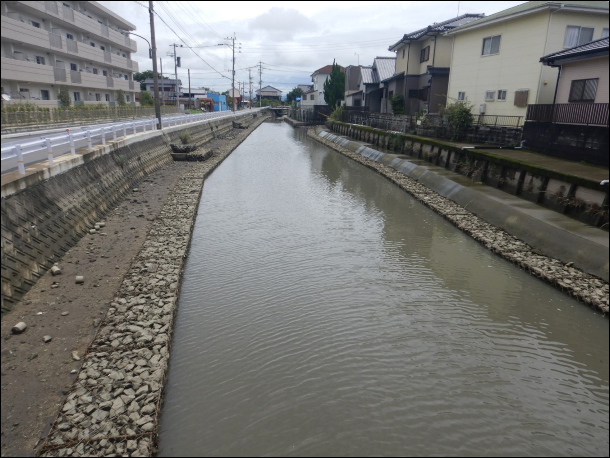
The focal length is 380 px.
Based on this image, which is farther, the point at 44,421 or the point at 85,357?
the point at 85,357

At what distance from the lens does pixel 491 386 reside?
5.08 metres

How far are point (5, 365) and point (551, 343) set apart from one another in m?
7.86

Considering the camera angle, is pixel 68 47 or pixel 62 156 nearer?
pixel 62 156

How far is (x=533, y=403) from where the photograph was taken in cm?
470

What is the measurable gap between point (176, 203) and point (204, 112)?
57180mm

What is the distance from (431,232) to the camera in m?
12.2

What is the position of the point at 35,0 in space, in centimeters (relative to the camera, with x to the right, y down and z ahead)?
(-281, -238, 394)

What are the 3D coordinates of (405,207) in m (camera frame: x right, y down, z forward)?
(4.08, -0.88, 15.28)

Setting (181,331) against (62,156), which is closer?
(181,331)

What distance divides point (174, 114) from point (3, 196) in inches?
1595

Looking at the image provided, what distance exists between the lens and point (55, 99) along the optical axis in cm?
2314

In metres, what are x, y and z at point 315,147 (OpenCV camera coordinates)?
(1.06, -7.93, 36.66)

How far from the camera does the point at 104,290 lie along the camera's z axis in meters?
7.08

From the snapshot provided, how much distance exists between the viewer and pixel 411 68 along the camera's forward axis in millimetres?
32812

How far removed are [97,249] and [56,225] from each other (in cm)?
97

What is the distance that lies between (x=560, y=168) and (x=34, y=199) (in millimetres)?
8906

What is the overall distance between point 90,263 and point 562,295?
9660 millimetres

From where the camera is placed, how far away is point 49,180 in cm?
870

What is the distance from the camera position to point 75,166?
34.6 feet

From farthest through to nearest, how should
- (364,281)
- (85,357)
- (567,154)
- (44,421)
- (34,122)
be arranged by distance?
(34,122), (364,281), (85,357), (44,421), (567,154)

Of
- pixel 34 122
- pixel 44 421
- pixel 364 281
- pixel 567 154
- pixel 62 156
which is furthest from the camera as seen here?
pixel 34 122

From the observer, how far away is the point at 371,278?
28.0ft
